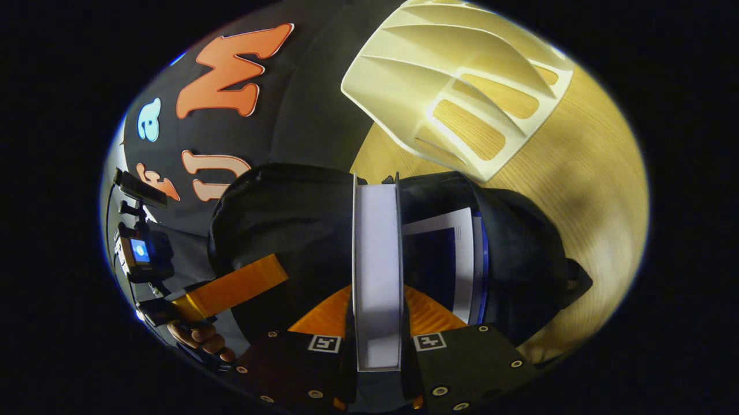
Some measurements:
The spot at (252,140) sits 47.6 cm from the camera.
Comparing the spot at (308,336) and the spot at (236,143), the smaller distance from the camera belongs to the spot at (308,336).
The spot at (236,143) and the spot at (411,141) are 58.7 cm apart.
